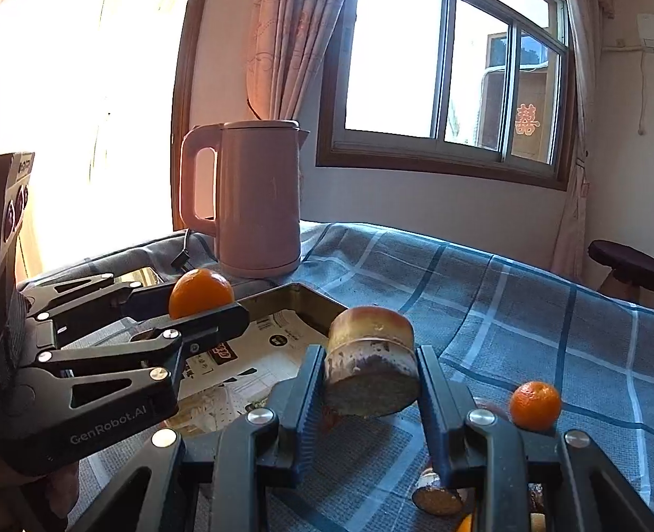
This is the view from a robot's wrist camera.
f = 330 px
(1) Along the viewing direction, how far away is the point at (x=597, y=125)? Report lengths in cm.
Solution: 163.1 cm.
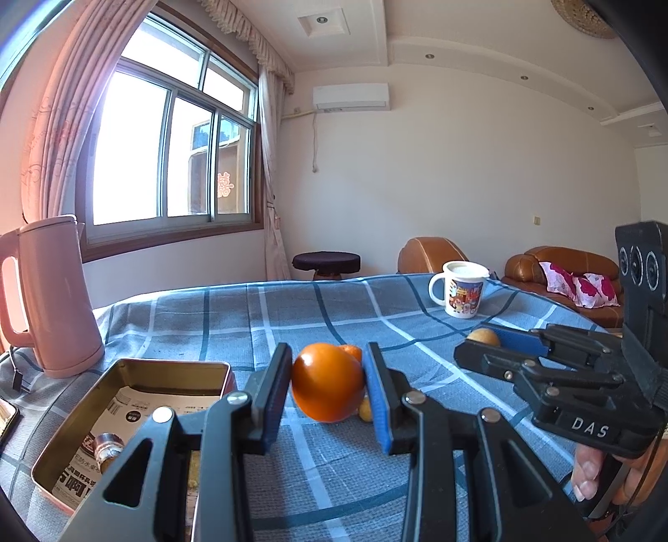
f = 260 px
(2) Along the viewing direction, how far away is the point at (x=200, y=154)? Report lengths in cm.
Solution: 154.0 cm.
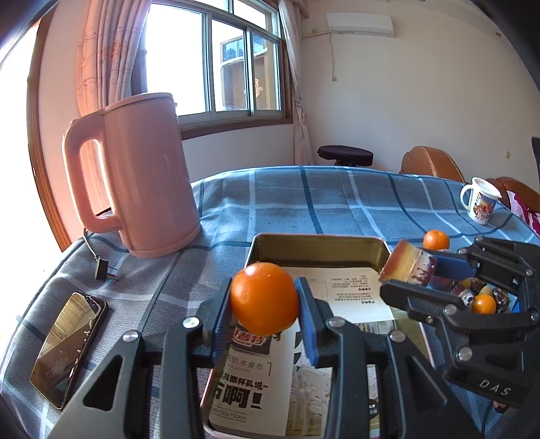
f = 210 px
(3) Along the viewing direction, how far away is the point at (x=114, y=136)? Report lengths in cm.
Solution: 18.9 cm.
